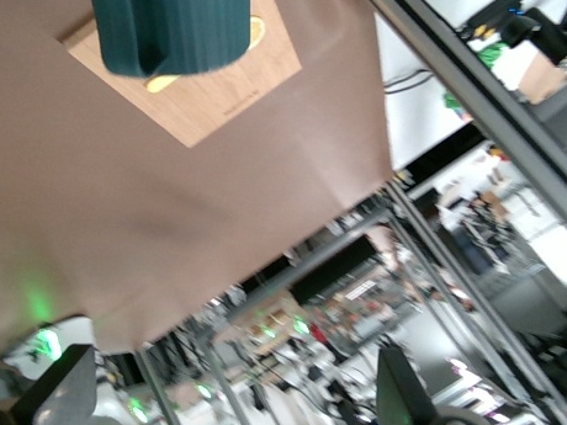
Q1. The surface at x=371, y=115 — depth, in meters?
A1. 1.180

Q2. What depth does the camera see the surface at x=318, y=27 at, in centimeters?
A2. 75.0

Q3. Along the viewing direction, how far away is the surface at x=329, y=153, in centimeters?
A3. 123.4

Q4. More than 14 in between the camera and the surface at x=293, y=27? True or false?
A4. true

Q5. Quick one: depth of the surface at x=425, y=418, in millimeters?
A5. 117

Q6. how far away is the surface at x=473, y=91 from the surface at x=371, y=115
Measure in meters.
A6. 0.625

